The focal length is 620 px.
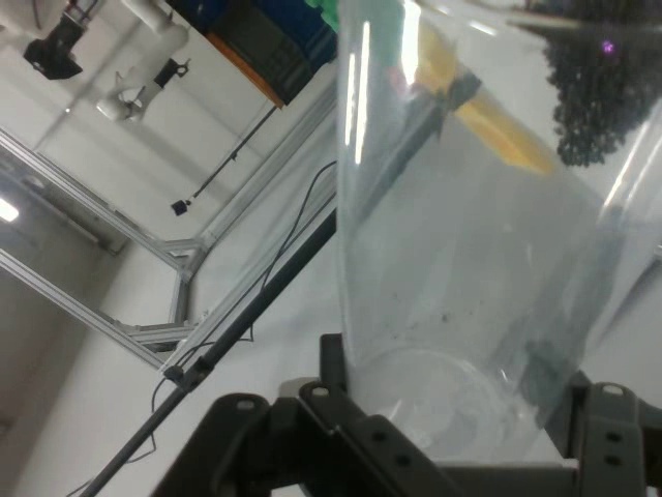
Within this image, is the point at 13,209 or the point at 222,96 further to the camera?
the point at 13,209

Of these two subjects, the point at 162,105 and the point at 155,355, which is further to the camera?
the point at 162,105

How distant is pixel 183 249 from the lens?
253.8 centimetres

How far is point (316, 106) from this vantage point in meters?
2.743

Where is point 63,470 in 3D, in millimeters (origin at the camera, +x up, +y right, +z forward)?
(-687, -825, 1947)

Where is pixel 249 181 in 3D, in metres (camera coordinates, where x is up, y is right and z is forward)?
(0.285, -0.351, 2.691)

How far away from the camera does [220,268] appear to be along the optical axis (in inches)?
88.89

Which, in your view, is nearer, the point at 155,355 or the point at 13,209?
the point at 155,355

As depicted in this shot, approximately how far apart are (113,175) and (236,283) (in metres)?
0.959

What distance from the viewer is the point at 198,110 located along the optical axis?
8.517ft

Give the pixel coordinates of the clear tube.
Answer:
[467,260]

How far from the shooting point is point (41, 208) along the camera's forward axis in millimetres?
3221

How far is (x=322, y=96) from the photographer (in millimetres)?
2739

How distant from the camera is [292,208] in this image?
214.3cm

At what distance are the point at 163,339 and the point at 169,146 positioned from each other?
3.301 feet

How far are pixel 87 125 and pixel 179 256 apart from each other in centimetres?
62.1

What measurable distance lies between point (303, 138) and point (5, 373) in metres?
1.732

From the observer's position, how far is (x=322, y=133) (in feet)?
8.308
